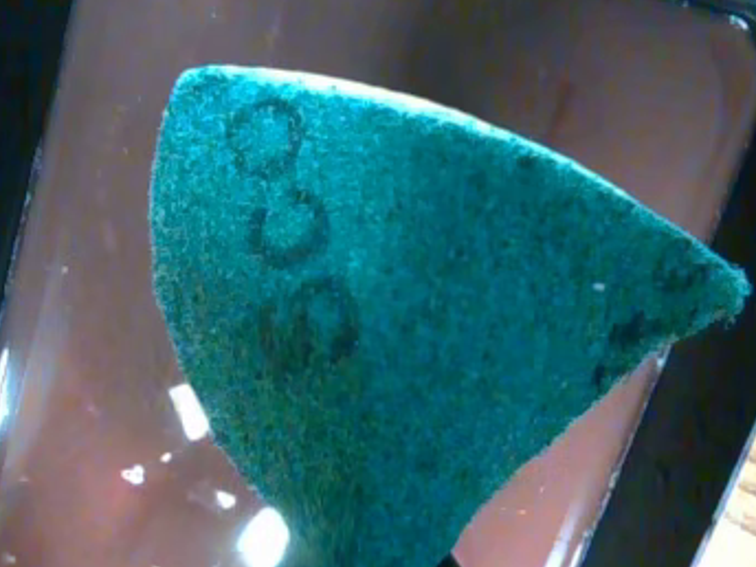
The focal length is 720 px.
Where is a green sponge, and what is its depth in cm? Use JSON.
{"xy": [418, 288], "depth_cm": 6.9}
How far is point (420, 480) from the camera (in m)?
0.073
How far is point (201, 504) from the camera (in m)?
0.200
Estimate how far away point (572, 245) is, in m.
0.068
